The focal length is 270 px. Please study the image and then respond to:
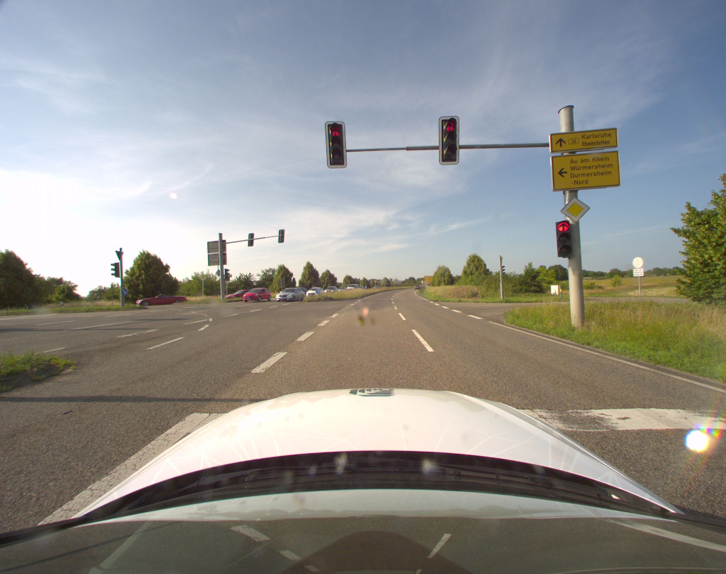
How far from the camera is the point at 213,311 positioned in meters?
18.0

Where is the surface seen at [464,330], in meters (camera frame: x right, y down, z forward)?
(3.33, 1.52, 9.35)

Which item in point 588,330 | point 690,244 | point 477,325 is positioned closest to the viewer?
point 588,330

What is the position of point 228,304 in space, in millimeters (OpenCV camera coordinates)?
(-12868, 1766, 24978)

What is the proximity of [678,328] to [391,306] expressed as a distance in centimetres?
1496

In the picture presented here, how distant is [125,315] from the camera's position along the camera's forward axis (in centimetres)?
1627

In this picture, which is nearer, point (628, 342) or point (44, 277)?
point (628, 342)

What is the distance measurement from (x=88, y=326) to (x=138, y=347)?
753cm

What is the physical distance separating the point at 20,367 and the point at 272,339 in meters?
4.53

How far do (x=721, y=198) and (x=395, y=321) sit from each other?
1395 centimetres

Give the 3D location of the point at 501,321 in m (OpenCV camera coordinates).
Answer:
(5.69, 1.54, 11.58)

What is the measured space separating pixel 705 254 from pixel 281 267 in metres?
67.5

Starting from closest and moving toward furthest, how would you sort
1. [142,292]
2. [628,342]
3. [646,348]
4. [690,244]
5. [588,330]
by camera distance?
1. [646,348]
2. [628,342]
3. [588,330]
4. [690,244]
5. [142,292]

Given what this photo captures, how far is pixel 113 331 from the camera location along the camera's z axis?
10.0m

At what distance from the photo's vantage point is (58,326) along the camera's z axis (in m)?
11.8

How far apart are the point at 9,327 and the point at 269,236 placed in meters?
18.5

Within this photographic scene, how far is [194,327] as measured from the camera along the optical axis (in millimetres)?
10624

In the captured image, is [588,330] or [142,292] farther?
[142,292]

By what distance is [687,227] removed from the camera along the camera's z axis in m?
11.7

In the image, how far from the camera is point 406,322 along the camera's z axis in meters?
11.3

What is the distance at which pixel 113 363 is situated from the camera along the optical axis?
219 inches

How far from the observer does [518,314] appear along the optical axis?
37.8ft

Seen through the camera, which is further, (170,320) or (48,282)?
(48,282)
